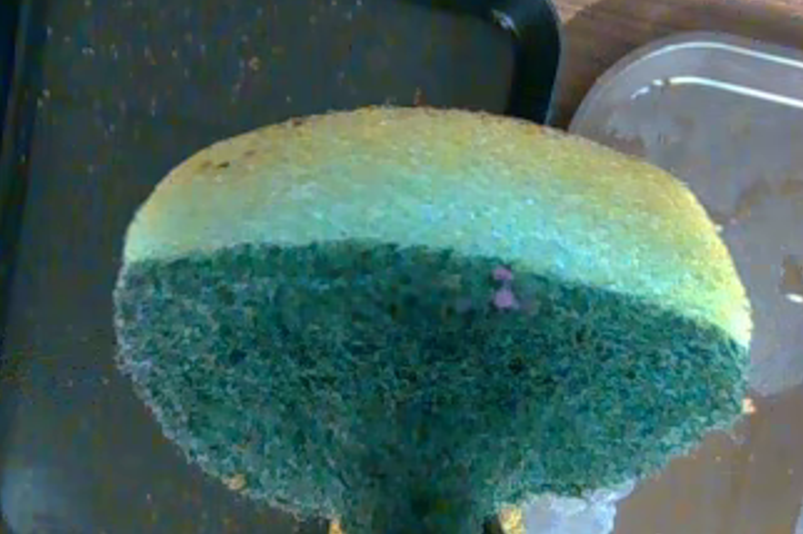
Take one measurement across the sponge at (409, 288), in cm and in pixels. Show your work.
True size ≈ 4.7 cm
Endpoints: (288, 123), (560, 493)
Apparent size = √((560 - 288)² + (493 - 123)²) = 459 px
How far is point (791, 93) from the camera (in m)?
0.29
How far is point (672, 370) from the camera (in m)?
0.08
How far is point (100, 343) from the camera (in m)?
0.29
